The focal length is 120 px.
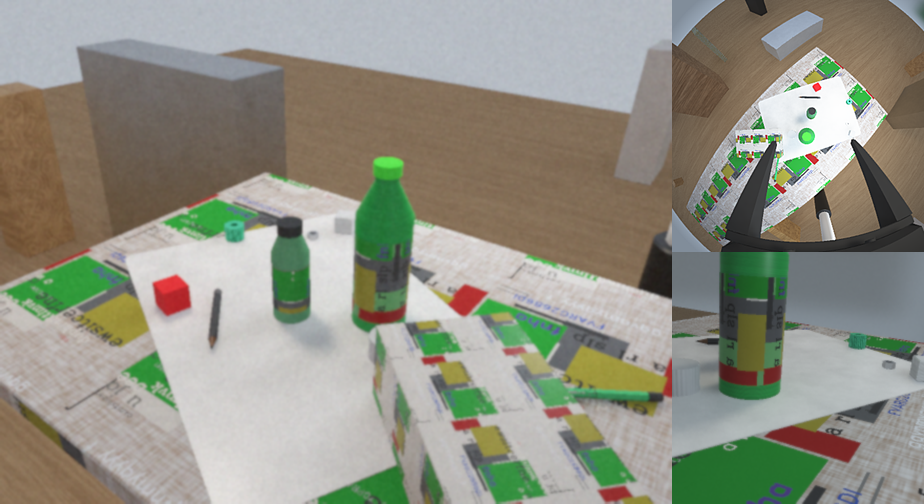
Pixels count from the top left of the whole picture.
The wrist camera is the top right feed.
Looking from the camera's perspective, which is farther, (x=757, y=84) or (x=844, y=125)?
(x=757, y=84)

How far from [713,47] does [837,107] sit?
1.830 meters

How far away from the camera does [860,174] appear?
4.442 feet

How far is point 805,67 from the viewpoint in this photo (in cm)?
62.6

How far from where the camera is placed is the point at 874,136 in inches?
53.77

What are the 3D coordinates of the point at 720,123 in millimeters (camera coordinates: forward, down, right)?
(1525, -33, -1117)

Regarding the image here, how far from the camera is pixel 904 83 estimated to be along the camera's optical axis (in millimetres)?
1356

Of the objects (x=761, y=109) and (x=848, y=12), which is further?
(x=848, y=12)

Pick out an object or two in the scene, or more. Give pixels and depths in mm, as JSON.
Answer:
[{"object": "cube", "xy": [851, 133], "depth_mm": 563}, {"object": "pencil", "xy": [810, 97], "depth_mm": 604}, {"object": "box", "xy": [758, 142], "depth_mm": 536}, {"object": "gear", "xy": [848, 102], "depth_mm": 576}, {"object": "bottle", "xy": [806, 136], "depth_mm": 410}]

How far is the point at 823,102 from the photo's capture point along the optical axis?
0.608 m

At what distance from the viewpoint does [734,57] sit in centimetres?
157.3

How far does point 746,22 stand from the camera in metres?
1.620

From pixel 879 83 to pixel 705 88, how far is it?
2.313 metres

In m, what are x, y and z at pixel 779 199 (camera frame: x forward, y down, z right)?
(0.599, 0.411, -0.109)

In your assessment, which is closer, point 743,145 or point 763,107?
point 743,145

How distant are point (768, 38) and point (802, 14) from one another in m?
0.652

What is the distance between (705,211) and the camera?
24.95 inches

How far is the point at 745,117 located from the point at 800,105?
0.312 m
